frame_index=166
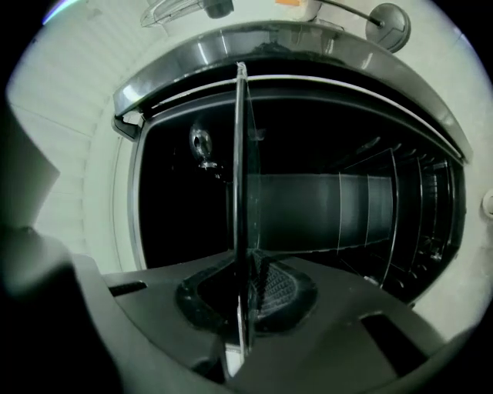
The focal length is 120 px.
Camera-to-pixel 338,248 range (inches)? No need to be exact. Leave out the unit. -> 13
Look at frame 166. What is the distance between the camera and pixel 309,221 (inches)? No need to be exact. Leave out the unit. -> 14
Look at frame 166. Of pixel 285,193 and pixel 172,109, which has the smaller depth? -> pixel 172,109
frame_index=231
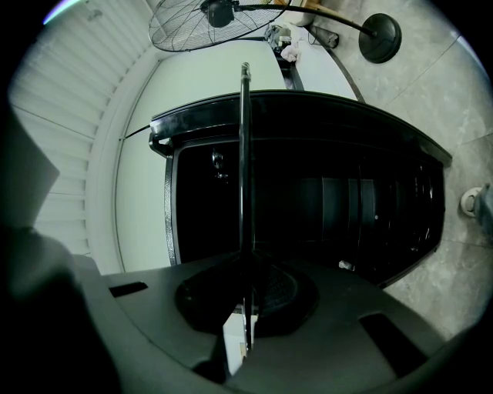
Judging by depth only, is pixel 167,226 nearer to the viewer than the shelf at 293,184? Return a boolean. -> True
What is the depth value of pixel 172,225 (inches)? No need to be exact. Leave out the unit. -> 8
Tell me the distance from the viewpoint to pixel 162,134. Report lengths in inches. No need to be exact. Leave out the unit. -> 7
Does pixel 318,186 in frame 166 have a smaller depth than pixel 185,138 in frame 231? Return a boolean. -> False
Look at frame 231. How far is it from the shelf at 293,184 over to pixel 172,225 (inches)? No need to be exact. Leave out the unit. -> 17
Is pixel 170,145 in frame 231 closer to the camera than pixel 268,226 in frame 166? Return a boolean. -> True
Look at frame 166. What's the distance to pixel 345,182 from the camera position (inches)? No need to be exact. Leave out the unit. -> 13
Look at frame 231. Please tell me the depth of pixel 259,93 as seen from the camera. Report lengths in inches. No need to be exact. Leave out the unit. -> 5
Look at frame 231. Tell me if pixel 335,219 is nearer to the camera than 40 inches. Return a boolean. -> True
